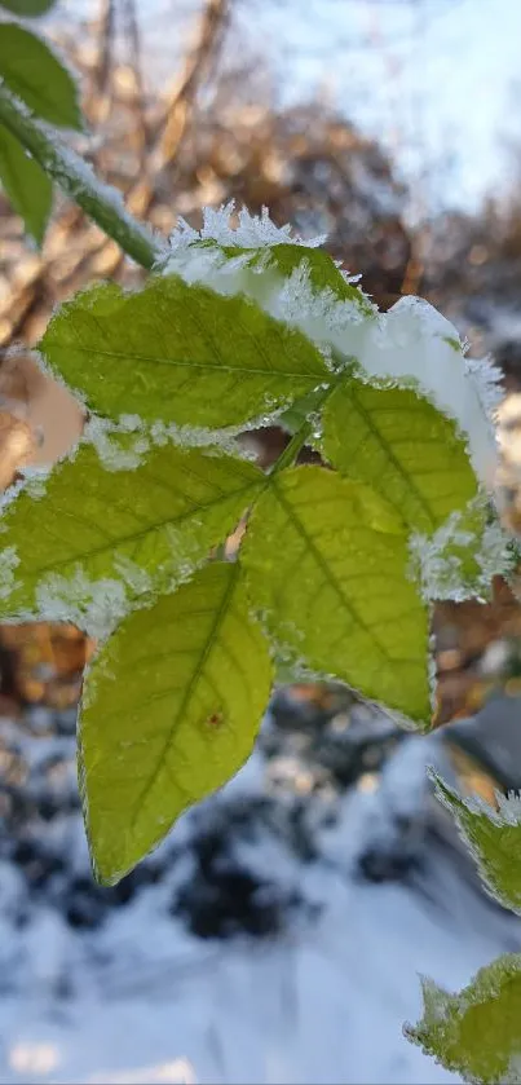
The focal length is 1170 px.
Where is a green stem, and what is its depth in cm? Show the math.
Position in the image: (301, 433)
Opposite edges: (272, 476), (334, 380)
Size in pixels = √((334 − 272)² + (476 − 380)²) = 114 px
Physical size ≈ 1.2 cm
Distance from the camera = focal length × physical size ÷ size in pixels = 1170 × 1.2 ÷ 114 = 12.3 cm
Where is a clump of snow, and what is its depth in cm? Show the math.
Position in the image: (348, 322)
Opposite edges: (180, 221), (495, 410)
Size in pixels = √((495 − 180)² + (410 − 221)²) = 367 px
Physical size ≈ 3.6 cm
Distance from the camera = focal length × physical size ÷ size in pixels = 1170 × 3.6 ÷ 367 = 11.5 cm
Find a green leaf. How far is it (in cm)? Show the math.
Position in the image: (168, 715)
Opposite edges: (98, 876), (235, 563)
Size in pixels = √((235 − 98)² + (876 − 563)²) = 342 px
Physical size ≈ 3.5 cm
Distance from the camera = focal length × physical size ÷ size in pixels = 1170 × 3.5 ÷ 342 = 12.0 cm
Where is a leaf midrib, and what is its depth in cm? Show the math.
Position in the image: (184, 364)
Opposite edges: (42, 345), (331, 382)
Size in pixels = √((331 − 42)² + (382 − 345)²) = 291 px
Physical size ≈ 3.0 cm
Distance from the camera = focal length × physical size ÷ size in pixels = 1170 × 3.0 ÷ 291 = 12.1 cm
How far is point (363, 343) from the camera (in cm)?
11.7
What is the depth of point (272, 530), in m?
0.13
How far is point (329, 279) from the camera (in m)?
0.12
